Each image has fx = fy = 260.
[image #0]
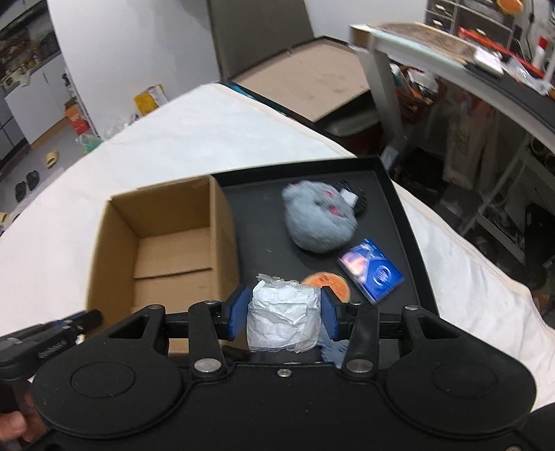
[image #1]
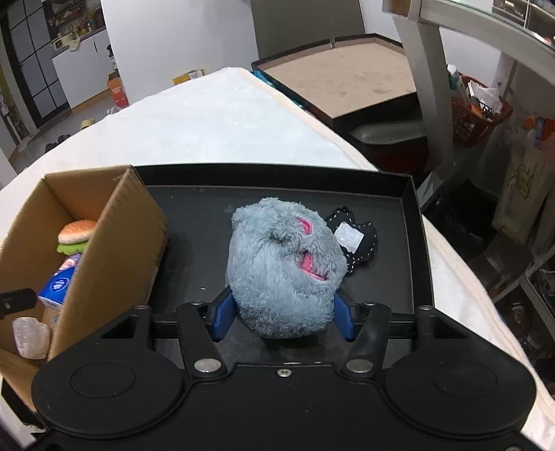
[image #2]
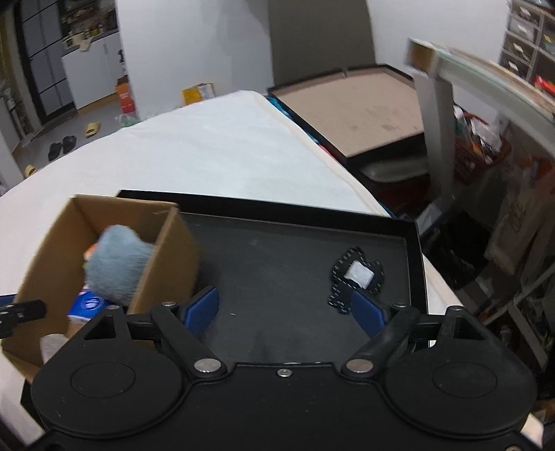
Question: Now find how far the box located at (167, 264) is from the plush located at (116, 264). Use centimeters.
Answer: 4.4 cm

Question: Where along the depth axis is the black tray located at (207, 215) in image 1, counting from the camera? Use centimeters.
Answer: 27.3 cm

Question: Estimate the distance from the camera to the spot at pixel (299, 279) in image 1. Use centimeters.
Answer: 12.2 cm

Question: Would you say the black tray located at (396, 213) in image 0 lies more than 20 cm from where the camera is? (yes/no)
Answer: yes

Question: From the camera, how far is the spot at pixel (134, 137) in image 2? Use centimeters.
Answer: 52.2 cm

